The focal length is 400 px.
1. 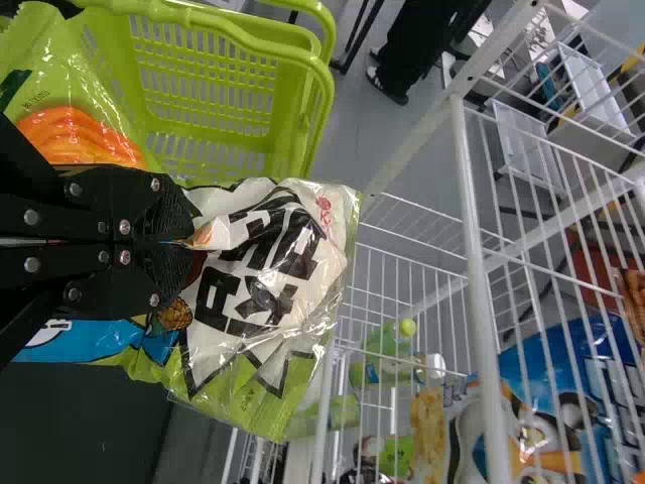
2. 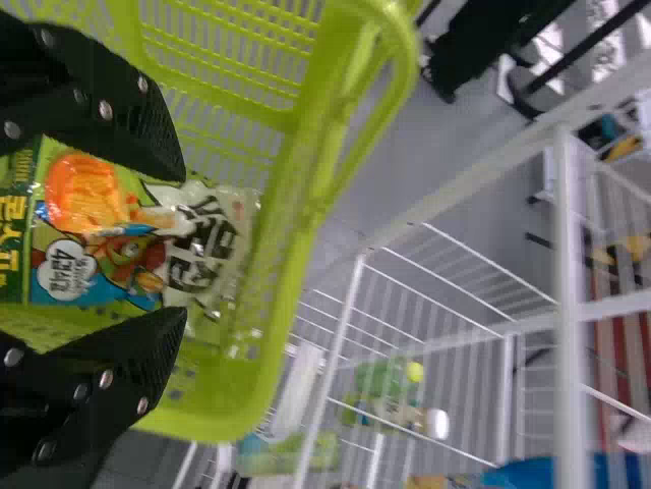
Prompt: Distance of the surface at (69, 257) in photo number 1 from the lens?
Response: Around 10.8 centimeters.

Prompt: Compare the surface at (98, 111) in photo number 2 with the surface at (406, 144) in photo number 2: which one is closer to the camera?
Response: I'd say the surface at (98, 111) in photo number 2.

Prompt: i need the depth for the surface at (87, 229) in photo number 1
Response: Roughly 11.6 centimeters from the viewpoint.

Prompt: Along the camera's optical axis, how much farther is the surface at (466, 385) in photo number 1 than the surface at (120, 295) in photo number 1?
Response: By about 32.7 centimeters.

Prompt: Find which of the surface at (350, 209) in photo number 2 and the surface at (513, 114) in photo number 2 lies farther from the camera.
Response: The surface at (513, 114) in photo number 2 lies farther out.

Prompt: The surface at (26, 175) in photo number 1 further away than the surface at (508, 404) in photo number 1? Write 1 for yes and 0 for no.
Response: 0

